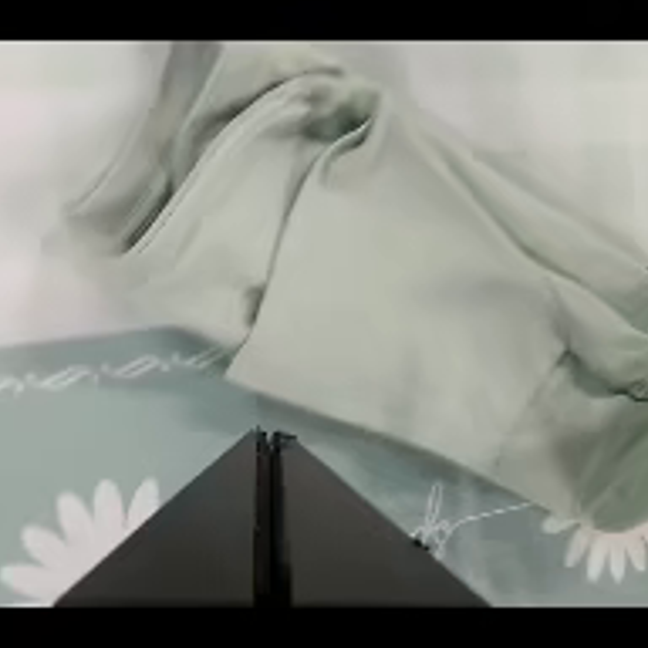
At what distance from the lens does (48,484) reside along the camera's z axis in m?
0.37

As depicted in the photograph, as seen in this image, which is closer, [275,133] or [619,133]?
[275,133]

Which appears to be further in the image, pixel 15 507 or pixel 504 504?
pixel 504 504

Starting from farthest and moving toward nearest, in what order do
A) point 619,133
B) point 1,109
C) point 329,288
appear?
point 619,133, point 329,288, point 1,109

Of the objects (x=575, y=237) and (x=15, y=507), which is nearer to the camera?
(x=15, y=507)

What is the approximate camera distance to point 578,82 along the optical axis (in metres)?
0.51

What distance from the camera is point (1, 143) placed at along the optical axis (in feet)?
1.18

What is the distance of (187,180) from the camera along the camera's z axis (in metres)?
0.40

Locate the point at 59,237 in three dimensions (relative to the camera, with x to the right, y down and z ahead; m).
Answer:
(-0.123, -0.040, 0.373)

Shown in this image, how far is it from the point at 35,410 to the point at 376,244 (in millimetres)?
198

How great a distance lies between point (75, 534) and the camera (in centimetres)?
37.5

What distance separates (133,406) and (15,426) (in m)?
0.06

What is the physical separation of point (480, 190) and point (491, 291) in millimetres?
59

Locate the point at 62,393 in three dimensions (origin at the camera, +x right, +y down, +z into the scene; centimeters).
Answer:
(-12.2, 3.2, 37.4)

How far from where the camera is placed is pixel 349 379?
44.0 cm

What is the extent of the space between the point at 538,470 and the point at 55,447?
285mm

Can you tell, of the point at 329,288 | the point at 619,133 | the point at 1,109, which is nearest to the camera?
the point at 1,109

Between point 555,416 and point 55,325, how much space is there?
0.30 m

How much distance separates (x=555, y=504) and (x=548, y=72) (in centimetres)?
26.3

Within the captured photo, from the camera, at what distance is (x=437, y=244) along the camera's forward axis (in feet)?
1.52

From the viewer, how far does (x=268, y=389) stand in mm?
419

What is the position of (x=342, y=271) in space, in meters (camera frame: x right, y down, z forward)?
(0.010, -0.028, 0.438)

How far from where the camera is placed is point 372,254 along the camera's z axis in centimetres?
44.6
